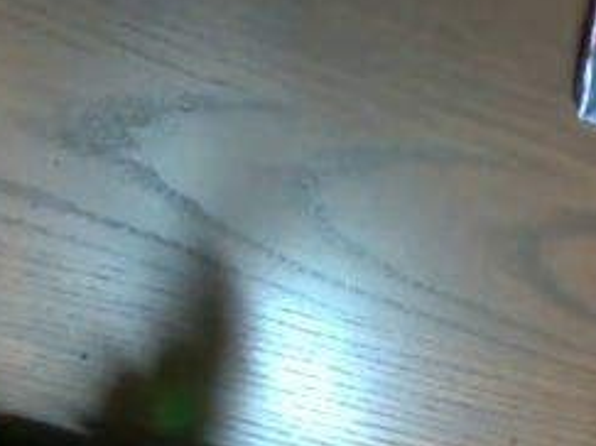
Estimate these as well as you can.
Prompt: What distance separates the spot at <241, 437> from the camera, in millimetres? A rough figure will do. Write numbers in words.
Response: four hundred sixteen millimetres

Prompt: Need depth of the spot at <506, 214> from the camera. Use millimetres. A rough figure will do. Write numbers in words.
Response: three hundred seventy-six millimetres

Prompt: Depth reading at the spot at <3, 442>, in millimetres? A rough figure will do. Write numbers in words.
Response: four hundred sixteen millimetres

